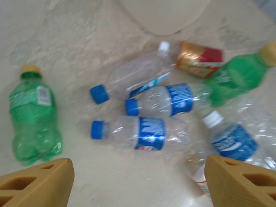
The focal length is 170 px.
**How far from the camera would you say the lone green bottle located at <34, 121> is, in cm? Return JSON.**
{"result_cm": 22.7}

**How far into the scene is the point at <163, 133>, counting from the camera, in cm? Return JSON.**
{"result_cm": 25.6}

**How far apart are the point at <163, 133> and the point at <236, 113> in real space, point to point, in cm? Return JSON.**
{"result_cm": 15.5}

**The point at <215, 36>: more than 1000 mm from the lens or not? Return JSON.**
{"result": false}

